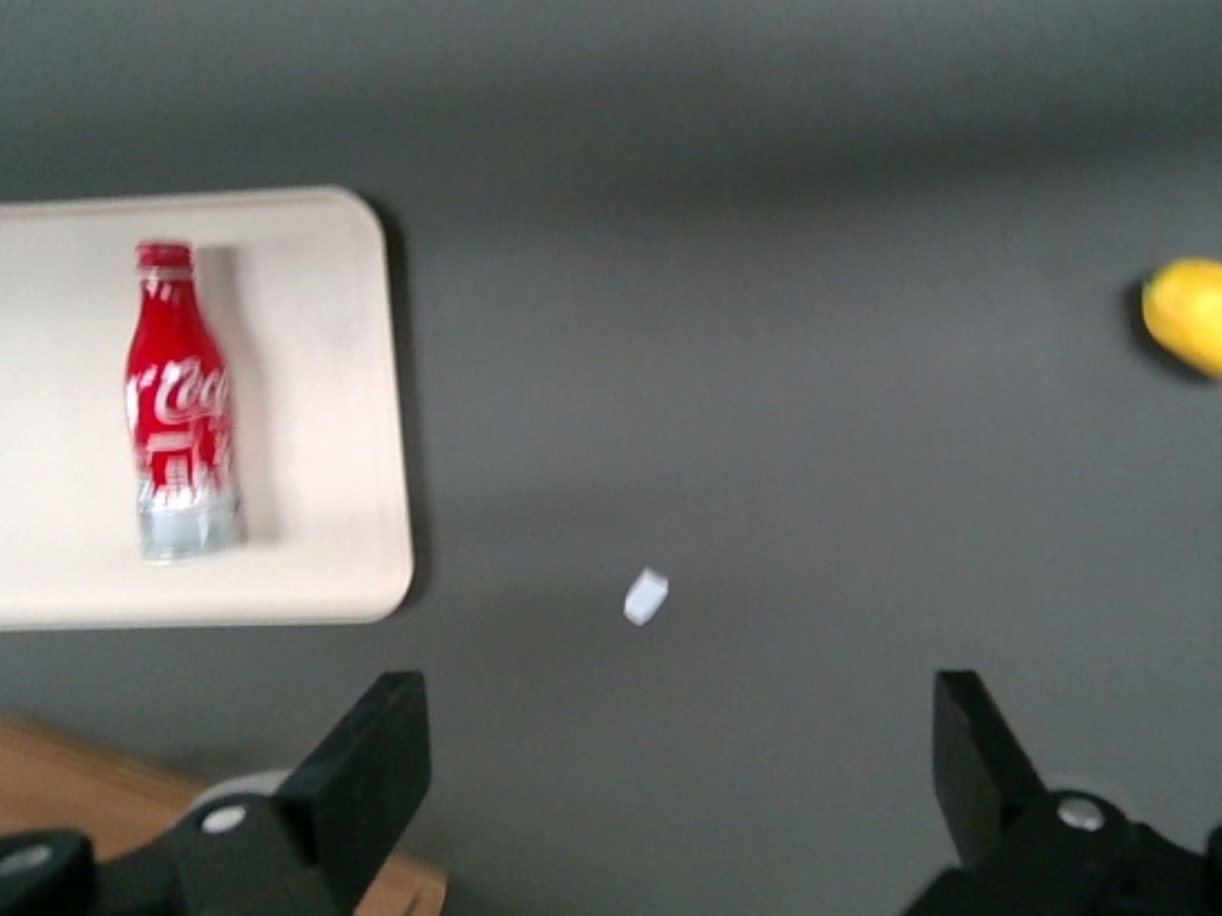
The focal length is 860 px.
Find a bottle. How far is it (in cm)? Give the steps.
Location: (175, 389)
Endpoints: (166, 242), (189, 556)
Span in the image = √((189 − 166)² + (556 − 242)²) = 315 px
Actual span ≈ 19.2 cm
Distance from the camera = focal length × actual span / span in the image = 860 × 19.2 / 315 = 52.4 cm
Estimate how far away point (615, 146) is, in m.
0.52
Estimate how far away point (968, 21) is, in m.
0.50
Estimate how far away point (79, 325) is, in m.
0.55
